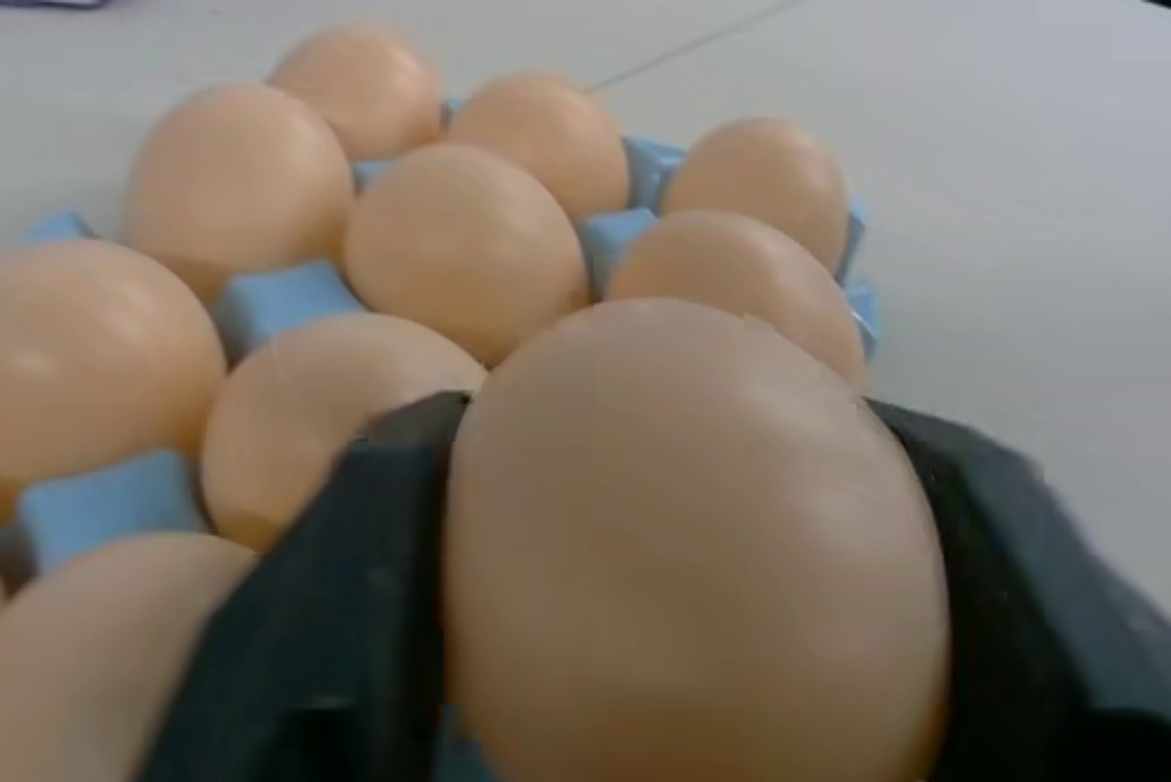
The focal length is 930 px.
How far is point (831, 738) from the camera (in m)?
0.06
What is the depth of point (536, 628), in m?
0.07
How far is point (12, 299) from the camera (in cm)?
13.2
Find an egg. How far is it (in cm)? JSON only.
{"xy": [695, 602], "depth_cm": 6.4}
